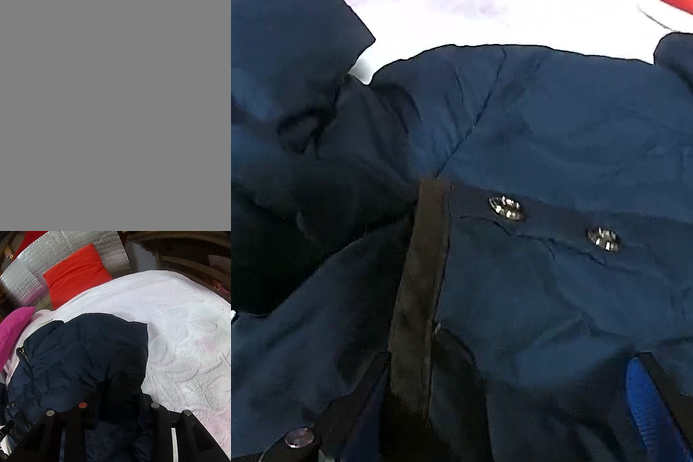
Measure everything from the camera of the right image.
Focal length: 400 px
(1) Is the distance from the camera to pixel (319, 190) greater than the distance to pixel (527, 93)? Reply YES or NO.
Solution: NO.
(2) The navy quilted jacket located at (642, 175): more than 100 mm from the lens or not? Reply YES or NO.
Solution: YES.
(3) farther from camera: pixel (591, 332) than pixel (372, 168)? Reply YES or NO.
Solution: NO.
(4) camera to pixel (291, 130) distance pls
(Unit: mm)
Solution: About 142 mm.
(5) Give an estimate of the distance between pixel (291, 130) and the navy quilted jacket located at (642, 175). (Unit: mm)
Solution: About 163 mm.
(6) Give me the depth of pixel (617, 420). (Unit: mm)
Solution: About 107 mm.
